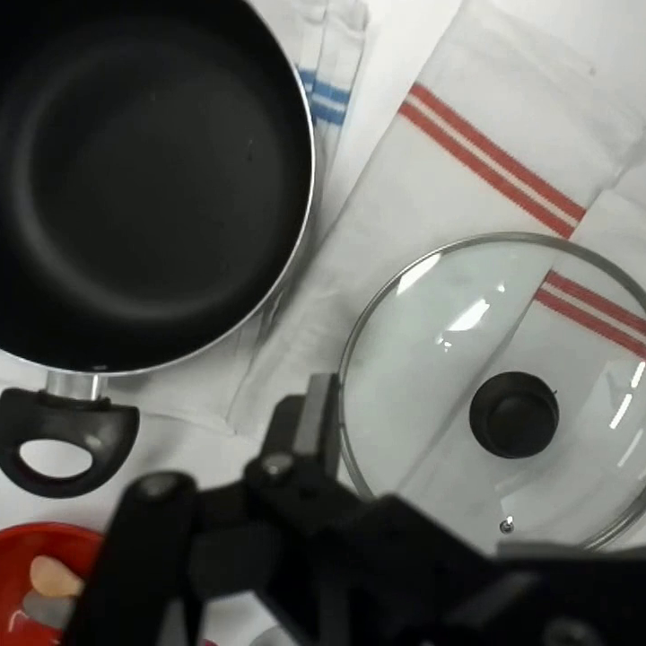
Input: The black knob at (513, 414) width?
[A] 8.4 centimeters
[B] 4.2 centimeters
[C] 5.9 centimeters
Output: C
Input: Any idea how far the pot at (94, 164) is from the lid at (513, 369)?
[A] 93.3 centimeters
[B] 55.7 centimeters
[C] 156.3 centimeters
[D] 33.2 centimeters
Output: D
